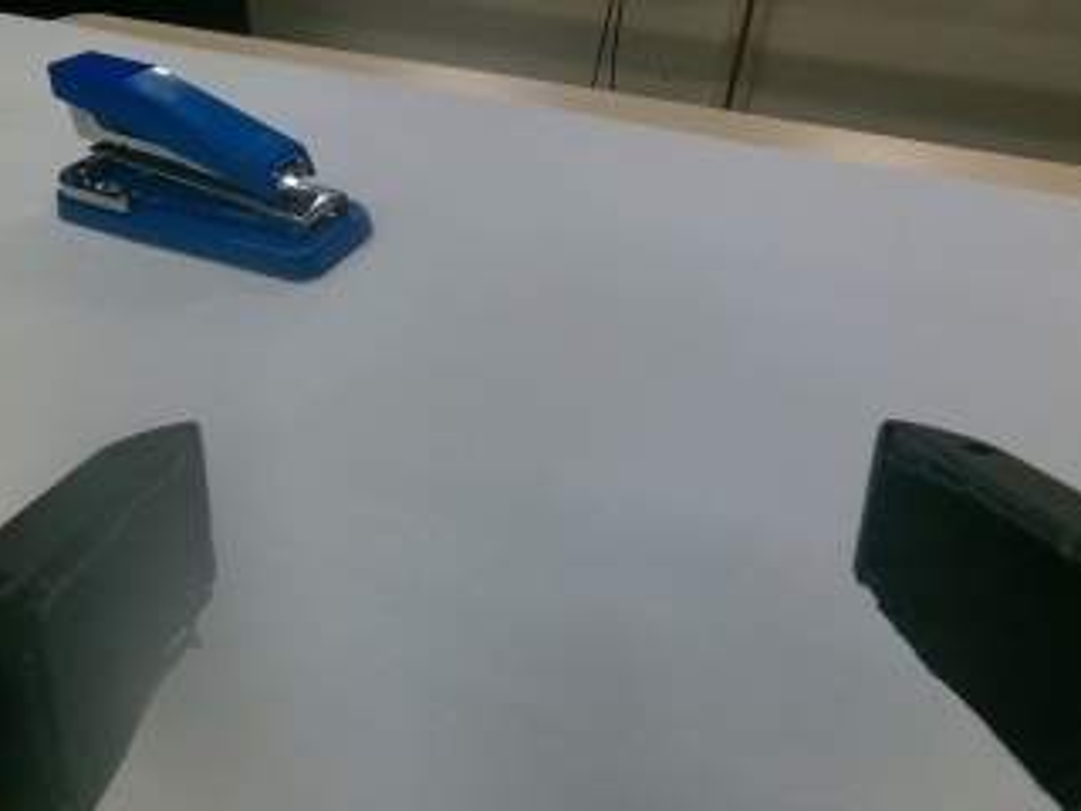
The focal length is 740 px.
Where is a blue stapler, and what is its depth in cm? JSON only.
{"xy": [187, 180], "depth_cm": 28.2}
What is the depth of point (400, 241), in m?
0.292
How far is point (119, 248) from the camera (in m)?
0.288
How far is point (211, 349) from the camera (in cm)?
24.0
